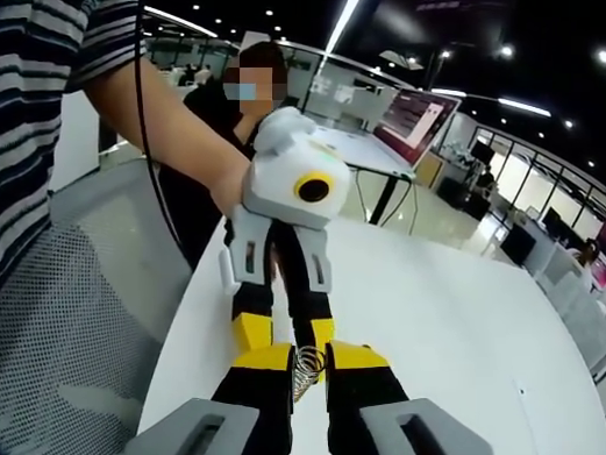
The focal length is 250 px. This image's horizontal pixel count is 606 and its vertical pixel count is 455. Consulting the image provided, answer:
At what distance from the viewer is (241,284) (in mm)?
158

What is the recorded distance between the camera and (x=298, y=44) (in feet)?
15.236

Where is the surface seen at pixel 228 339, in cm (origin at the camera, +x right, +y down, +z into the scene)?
(-8.7, 13.0, 25.9)

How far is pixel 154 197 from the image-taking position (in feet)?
0.836

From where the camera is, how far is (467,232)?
3.607m

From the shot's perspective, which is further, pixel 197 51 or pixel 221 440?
pixel 197 51

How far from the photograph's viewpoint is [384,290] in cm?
41.8

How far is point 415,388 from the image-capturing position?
252 mm

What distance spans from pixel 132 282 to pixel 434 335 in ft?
1.466

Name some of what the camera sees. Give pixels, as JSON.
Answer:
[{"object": "spring", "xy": [307, 368]}, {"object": "mesh chair seat", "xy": [71, 346]}]

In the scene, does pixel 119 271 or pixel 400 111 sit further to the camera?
pixel 400 111

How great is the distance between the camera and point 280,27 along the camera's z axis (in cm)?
440.2

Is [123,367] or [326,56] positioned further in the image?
[326,56]

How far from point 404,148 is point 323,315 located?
613 mm

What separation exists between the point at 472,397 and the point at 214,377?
368mm

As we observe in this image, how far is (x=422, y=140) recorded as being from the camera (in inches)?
22.73

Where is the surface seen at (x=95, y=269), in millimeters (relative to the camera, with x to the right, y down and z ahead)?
(-202, 38, 175)

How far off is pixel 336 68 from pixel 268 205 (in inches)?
235.09
